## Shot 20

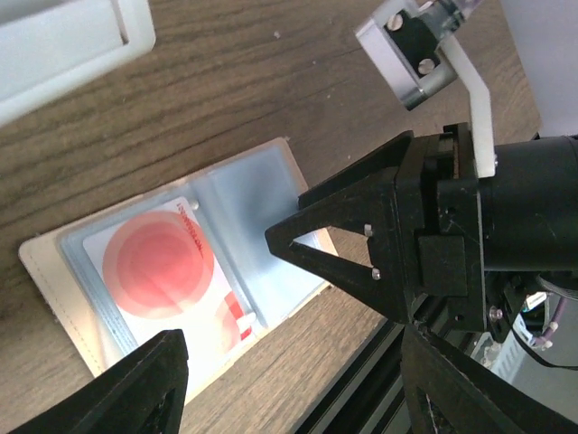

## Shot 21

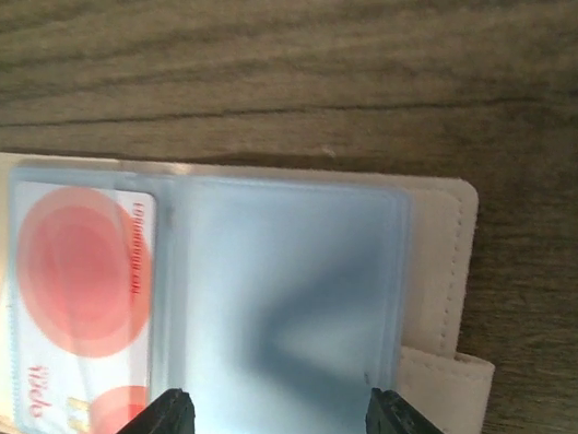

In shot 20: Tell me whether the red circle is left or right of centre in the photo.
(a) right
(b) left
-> b
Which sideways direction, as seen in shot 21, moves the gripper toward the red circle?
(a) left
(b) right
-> a
